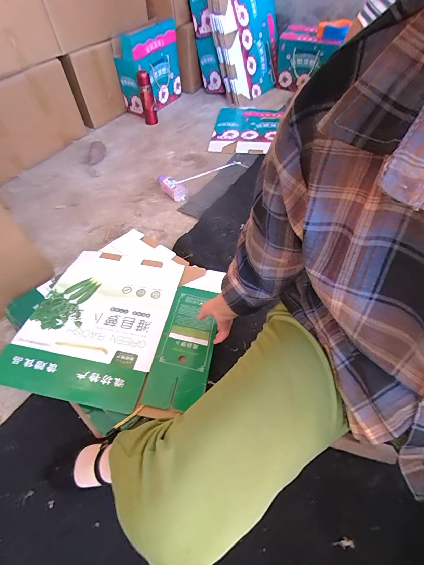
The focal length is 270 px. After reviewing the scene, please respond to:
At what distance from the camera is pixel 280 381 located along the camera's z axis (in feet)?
1.01

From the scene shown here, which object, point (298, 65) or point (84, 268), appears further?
point (298, 65)

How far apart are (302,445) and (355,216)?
230 mm

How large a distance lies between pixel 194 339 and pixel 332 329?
0.42 meters

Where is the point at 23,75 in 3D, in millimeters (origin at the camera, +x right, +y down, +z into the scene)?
(-721, -793, 1042)

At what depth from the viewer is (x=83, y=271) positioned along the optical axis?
2.737ft

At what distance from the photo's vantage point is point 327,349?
0.35 meters

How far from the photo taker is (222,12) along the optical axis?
1.48 meters

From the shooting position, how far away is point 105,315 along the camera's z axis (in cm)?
73.2

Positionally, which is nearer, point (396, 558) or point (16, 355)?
point (396, 558)

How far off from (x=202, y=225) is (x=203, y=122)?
3.045 feet

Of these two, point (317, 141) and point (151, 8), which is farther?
point (151, 8)

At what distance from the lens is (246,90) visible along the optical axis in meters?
1.70

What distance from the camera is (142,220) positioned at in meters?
1.05

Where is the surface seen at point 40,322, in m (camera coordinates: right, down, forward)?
(-0.445, 0.105, 0.706)

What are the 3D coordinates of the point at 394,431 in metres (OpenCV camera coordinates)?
(0.188, 0.154, 0.281)

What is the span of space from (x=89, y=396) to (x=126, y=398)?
8.3 centimetres

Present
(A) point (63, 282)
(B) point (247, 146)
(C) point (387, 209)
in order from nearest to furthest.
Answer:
(C) point (387, 209), (A) point (63, 282), (B) point (247, 146)

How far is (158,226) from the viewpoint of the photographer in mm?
1028

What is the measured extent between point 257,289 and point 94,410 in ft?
1.49

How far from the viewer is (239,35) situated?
153.9cm

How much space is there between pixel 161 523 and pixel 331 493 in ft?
1.68

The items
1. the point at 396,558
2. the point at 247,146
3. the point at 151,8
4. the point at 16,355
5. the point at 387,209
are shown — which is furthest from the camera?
the point at 151,8
